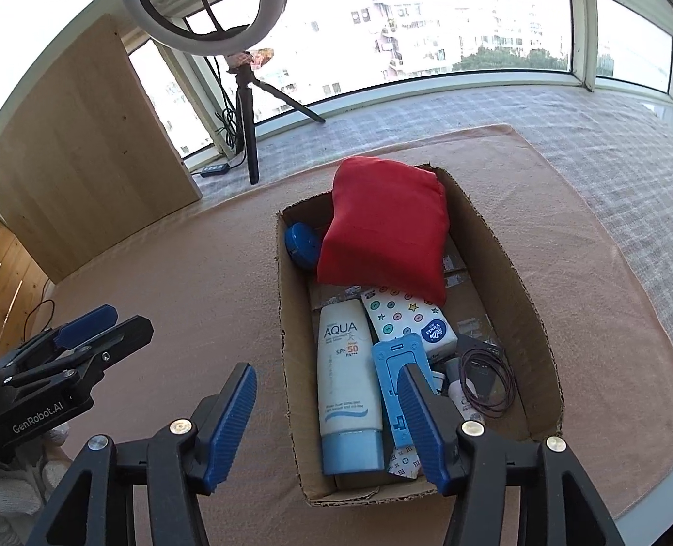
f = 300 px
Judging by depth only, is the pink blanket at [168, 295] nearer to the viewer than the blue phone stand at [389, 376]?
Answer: no
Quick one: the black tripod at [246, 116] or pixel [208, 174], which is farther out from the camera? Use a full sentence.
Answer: Between pixel [208, 174] and the black tripod at [246, 116], the one lying at greater depth is pixel [208, 174].
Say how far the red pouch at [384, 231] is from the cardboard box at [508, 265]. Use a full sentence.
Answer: The straight-line distance between the red pouch at [384, 231] and the cardboard box at [508, 265] is 95 mm.
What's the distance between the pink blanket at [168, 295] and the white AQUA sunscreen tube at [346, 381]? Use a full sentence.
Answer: The direct distance between the pink blanket at [168, 295] and the white AQUA sunscreen tube at [346, 381] works out to 286 mm.
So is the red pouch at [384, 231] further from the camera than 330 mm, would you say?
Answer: no
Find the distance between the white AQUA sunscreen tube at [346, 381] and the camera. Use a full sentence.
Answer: Measured from the camera, the white AQUA sunscreen tube at [346, 381] is 202 mm away.
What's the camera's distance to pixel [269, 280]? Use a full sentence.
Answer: The camera sees pixel [269, 280] at a depth of 324 mm.
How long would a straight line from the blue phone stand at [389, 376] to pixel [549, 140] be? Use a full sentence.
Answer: Measured point to point, the blue phone stand at [389, 376] and pixel [549, 140] are 450 mm apart.
